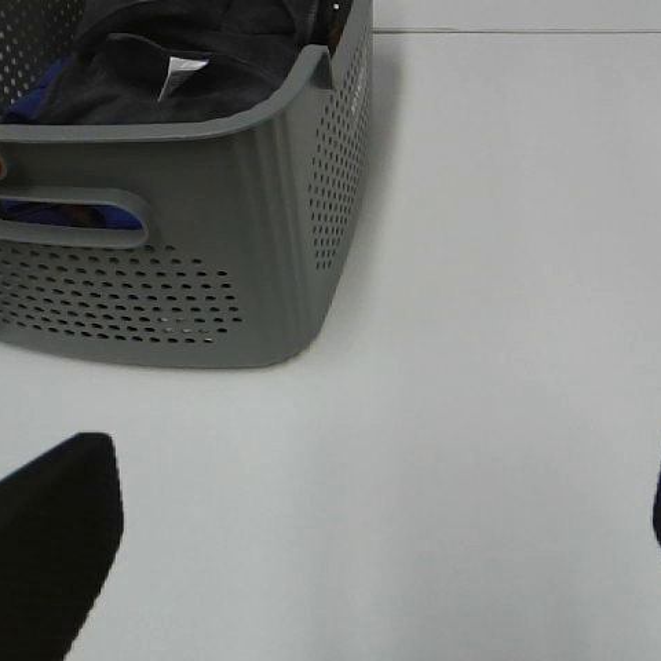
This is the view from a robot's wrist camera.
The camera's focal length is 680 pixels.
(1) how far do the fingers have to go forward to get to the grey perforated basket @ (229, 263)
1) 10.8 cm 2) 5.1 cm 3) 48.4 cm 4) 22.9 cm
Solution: 4)
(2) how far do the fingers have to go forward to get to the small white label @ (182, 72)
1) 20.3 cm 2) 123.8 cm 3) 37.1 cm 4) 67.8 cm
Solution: 3)
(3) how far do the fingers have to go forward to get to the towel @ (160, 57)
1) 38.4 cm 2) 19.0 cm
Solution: 1)
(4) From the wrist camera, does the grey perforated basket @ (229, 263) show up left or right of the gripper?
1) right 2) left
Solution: 2)
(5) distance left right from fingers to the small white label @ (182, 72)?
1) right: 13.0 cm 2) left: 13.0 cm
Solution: 2)
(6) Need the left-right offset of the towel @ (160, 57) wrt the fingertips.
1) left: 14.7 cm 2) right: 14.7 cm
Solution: 1)
